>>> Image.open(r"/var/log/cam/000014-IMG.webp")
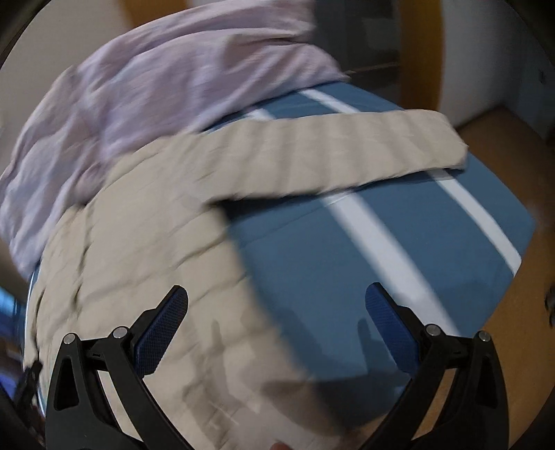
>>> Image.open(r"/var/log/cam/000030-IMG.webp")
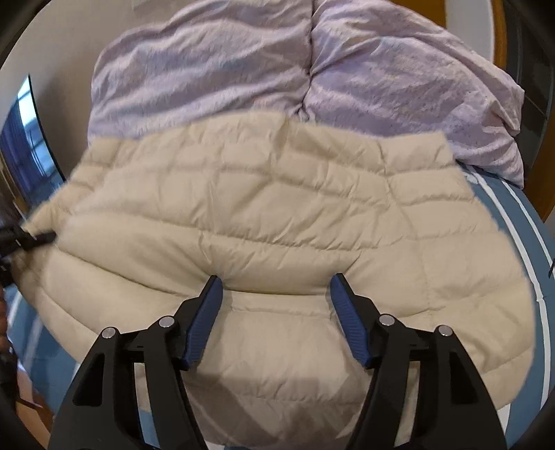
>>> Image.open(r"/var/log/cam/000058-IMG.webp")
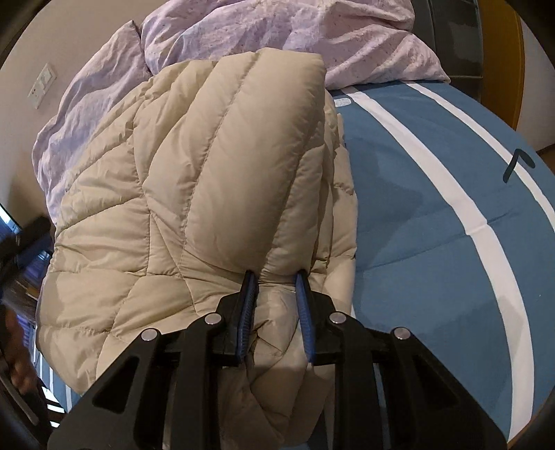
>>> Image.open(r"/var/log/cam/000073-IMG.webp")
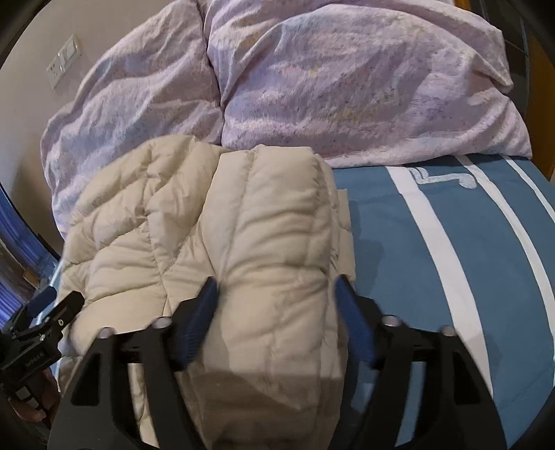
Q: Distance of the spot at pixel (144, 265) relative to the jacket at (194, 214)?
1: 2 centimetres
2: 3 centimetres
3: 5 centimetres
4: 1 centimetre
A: 3: 5 centimetres
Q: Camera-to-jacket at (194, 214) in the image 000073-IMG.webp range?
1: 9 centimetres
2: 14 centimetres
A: 2: 14 centimetres
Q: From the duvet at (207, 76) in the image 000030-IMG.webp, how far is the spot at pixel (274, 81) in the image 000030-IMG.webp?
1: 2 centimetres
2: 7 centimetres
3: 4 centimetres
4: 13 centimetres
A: 4: 13 centimetres
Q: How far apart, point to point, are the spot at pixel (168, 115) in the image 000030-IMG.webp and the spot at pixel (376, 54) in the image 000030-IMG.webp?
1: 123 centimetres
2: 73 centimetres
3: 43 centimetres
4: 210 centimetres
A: 3: 43 centimetres
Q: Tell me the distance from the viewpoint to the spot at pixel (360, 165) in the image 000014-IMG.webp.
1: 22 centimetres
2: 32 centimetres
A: 1: 22 centimetres
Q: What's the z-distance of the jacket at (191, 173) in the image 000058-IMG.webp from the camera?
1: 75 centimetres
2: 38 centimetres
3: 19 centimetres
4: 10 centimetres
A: 4: 10 centimetres
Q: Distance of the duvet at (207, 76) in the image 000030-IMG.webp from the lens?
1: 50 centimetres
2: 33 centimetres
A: 2: 33 centimetres
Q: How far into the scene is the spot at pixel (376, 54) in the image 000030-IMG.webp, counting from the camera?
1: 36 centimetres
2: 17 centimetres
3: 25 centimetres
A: 3: 25 centimetres
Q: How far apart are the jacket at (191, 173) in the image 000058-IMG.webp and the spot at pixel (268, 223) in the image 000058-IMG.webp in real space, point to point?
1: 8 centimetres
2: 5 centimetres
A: 2: 5 centimetres
